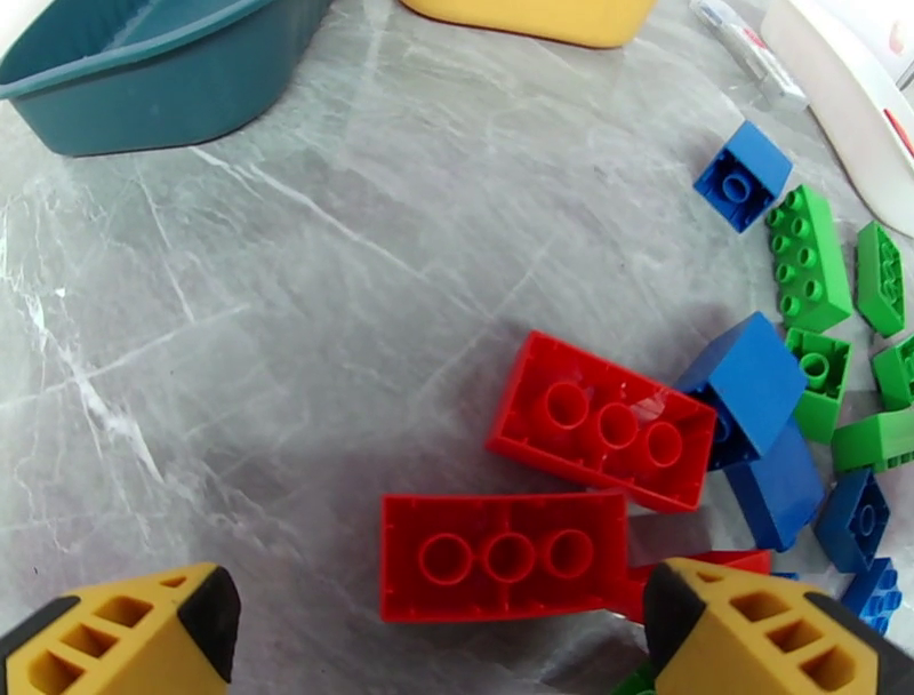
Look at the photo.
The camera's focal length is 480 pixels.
Rotate the picture 90 degrees anticlockwise: which edge, bottom or top, is the teal tray located at 103,76 now closer to?
Answer: Bottom
Should a person facing the camera turn left to look at the teal tray located at 103,76?
Answer: No
